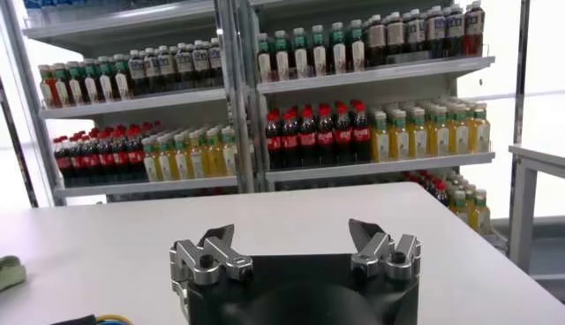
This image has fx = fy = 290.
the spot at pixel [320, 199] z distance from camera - 65.2 centimetres
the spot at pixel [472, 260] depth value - 37.8 centimetres
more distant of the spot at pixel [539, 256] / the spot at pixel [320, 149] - the spot at pixel [539, 256]
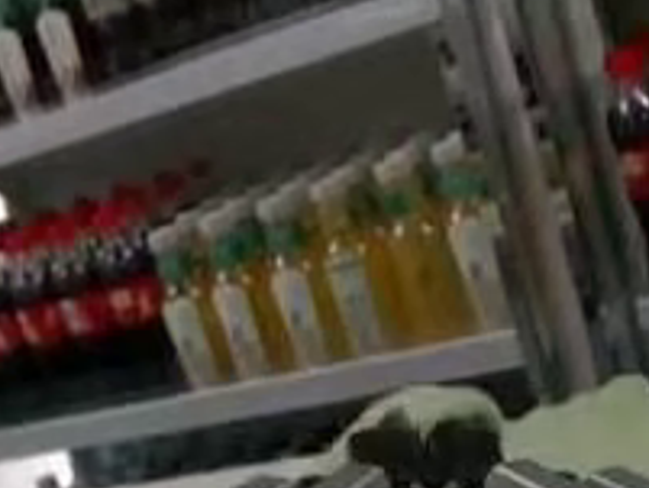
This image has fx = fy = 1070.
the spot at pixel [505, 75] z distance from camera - 93.3 centimetres
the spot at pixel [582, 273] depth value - 99.9 centimetres
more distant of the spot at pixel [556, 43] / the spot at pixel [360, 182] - the spot at pixel [360, 182]
